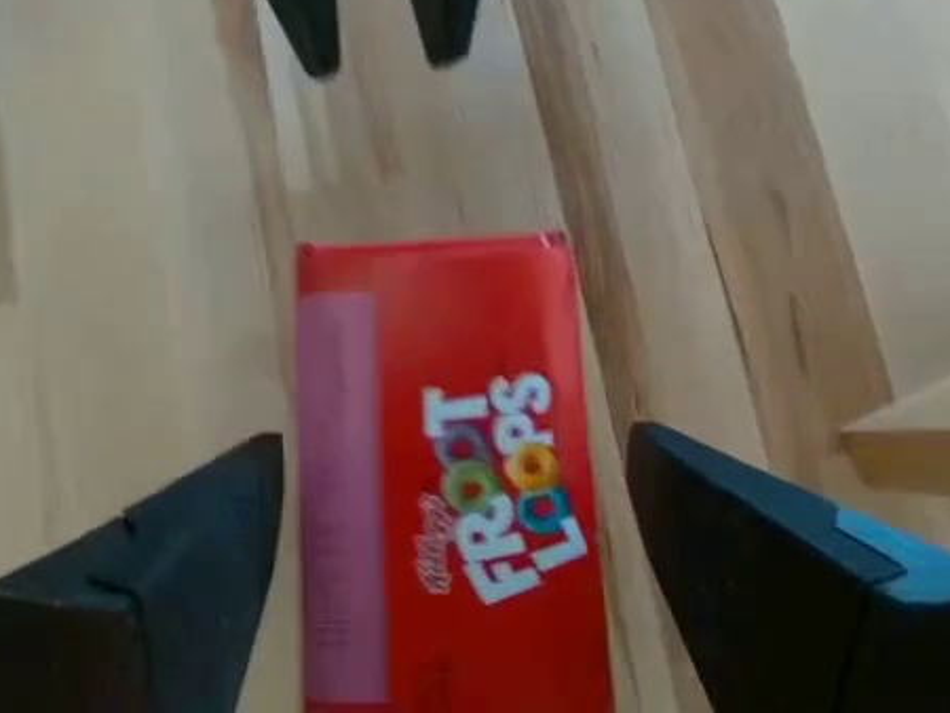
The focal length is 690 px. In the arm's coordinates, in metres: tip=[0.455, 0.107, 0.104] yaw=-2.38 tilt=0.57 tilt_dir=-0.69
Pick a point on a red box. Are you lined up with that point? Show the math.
Red box: pixel (448, 488)
Spot straight below the gripper: (463, 450)
Offset right in the picture ≈ -0.003 m
Offset up in the picture ≈ -0.006 m
Picture right, in the arm's axes = (cos(yaw), sin(yaw)) = (cos(-2.38), sin(-2.38)) = (-0.724, -0.690)
Picture up, in the arm's axes = (-sin(yaw), cos(yaw)) = (0.690, -0.724)
Move = offset right × picture right + offset up × picture up = -0.003 × (-0.724, -0.690) + (-0.006) × (0.690, -0.724) = (-0.002, 0.006) m
Goal = tip + move = (0.455, 0.107) + (-0.002, 0.006) = (0.453, 0.113) m
Length of the move = √((-0.002)² + 0.006²) = 0.006 m
Lined up (within 0.02 m)? 0.006 < 0.02, so yes
